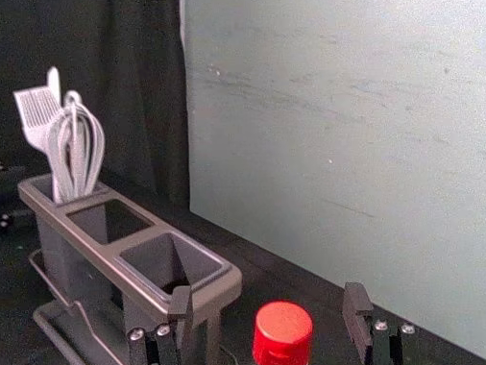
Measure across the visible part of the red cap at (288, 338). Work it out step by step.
True size ≈ 2.9 cm
Edge pixels: (254, 335), (312, 340)
Apparent size = √((312 − 254)² + (340 − 335)²) = 58 px
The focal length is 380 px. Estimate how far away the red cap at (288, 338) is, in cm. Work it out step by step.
Distance = focal length × true size / apparent size = 380 × 2.9 / 58 = 19.0 cm
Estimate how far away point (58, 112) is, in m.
0.31
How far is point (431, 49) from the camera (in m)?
0.62
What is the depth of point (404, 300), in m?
0.77
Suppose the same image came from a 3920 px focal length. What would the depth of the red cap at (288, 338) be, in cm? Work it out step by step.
Distance = focal length × true size / apparent size = 3920 × 2.9 / 58 = 196.0 cm
